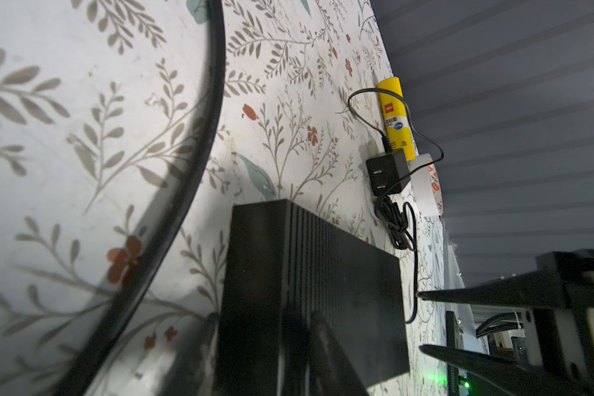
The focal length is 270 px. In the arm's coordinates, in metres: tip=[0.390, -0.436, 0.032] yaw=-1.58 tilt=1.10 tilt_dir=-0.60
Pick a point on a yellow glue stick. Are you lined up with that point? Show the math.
Yellow glue stick: pixel (394, 112)
Where the gripper would land if it went straight down: (261, 330)
Gap right in the image: about 0.240 m
Gap up in the image: about 0.195 m
Image right, in the arm's axes = (cos(yaw), sin(yaw)) = (cos(-1.58), sin(-1.58)) = (-0.009, -1.000)
Image up, in the arm's axes = (-sin(yaw), cos(yaw)) = (1.000, -0.009)
Move = gap right * image right + gap up * image up = 0.240 * (-0.009, -1.000) + 0.195 * (1.000, -0.009) = (0.193, -0.242) m
New position = tip + move = (0.390, -0.436) + (0.193, -0.242) = (0.583, -0.678) m
Distance to move = sqrt(0.193^2 + (-0.242)^2) = 0.310 m
Lined up (within 0.02 m)? 0.310 >= 0.02, so no
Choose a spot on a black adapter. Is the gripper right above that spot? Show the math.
Black adapter: pixel (389, 168)
Where the gripper would land if it went straight down: (261, 330)
Gap right in the image: about 0.173 m
Gap up in the image: about 0.107 m
Image right, in the arm's axes = (cos(yaw), sin(yaw)) = (cos(-1.58), sin(-1.58)) = (-0.009, -1.000)
Image up, in the arm's axes = (-sin(yaw), cos(yaw)) = (1.000, -0.009)
Move = gap right * image right + gap up * image up = 0.173 * (-0.009, -1.000) + 0.107 * (1.000, -0.009) = (0.105, -0.174) m
New position = tip + move = (0.390, -0.436) + (0.105, -0.174) = (0.495, -0.610) m
Distance to move = sqrt(0.105^2 + (-0.174)^2) = 0.203 m
Lined up (within 0.02 m)? 0.203 >= 0.02, so no
